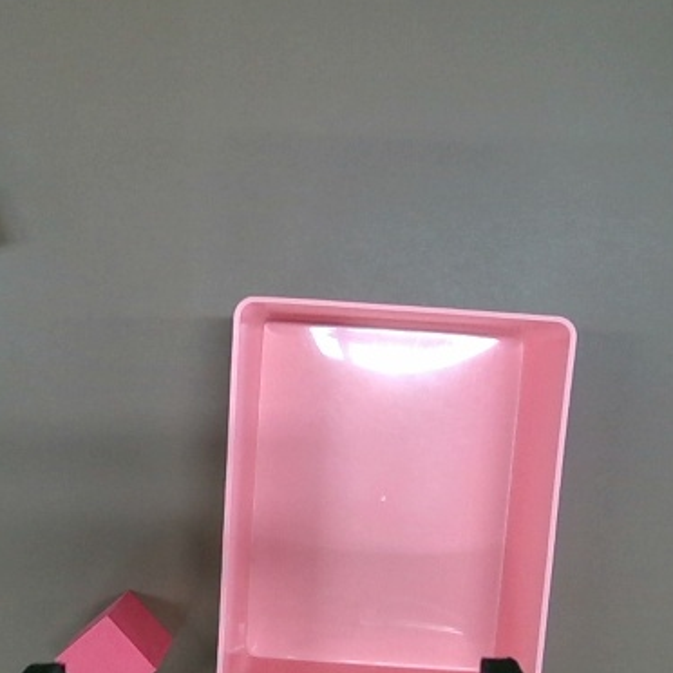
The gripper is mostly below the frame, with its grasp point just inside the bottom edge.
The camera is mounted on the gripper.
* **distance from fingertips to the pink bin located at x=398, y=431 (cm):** 44.1
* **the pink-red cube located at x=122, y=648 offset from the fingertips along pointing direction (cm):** 38.2
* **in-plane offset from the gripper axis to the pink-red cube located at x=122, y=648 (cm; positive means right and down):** -14.5, 17.2
